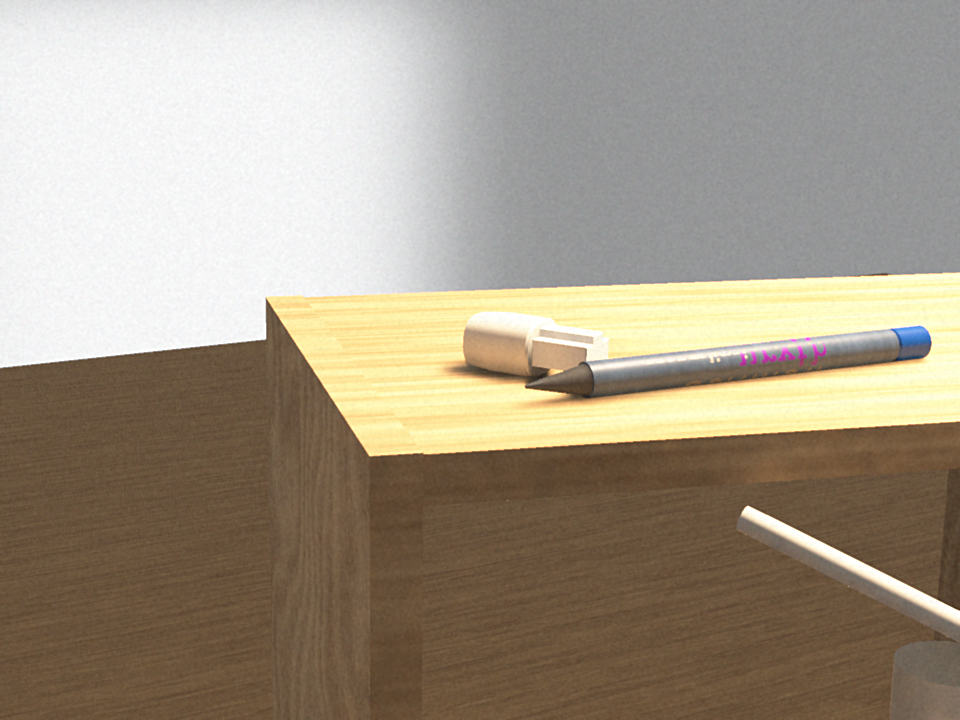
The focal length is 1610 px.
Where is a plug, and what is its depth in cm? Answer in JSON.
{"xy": [528, 344], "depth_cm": 38.8}
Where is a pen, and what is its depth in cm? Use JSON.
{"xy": [737, 362], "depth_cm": 38.9}
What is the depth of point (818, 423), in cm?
35.8
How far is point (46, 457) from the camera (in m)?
3.967
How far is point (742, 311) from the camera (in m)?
0.476
